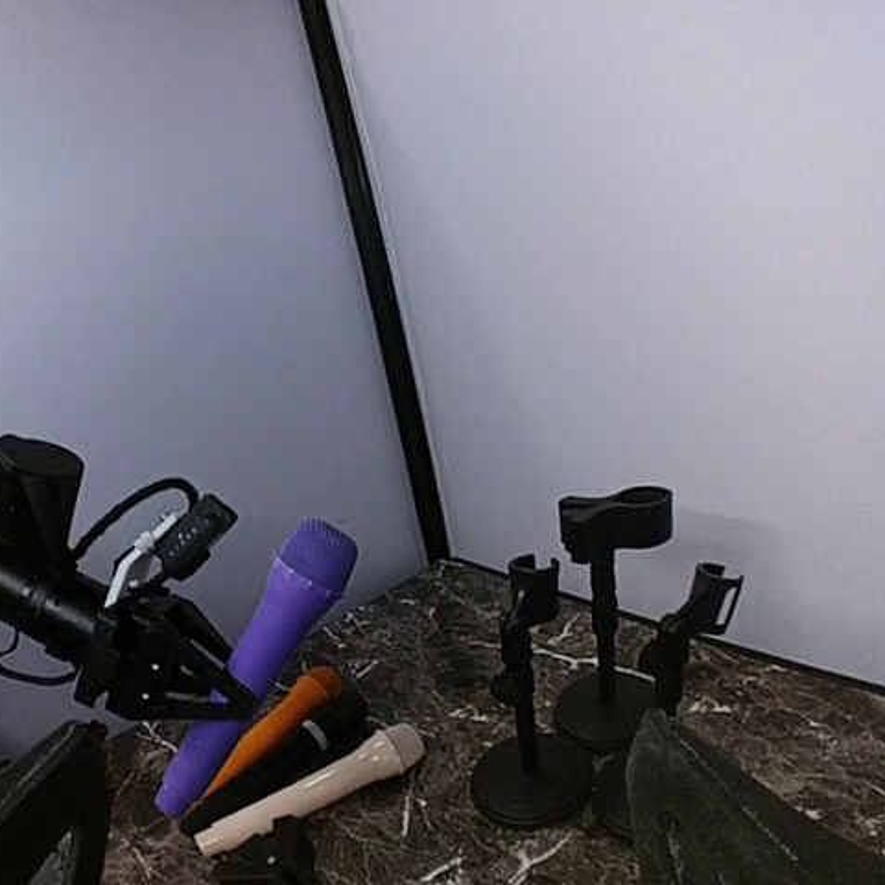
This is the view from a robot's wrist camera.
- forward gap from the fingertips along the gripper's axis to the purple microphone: 23cm.
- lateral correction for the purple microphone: Left.
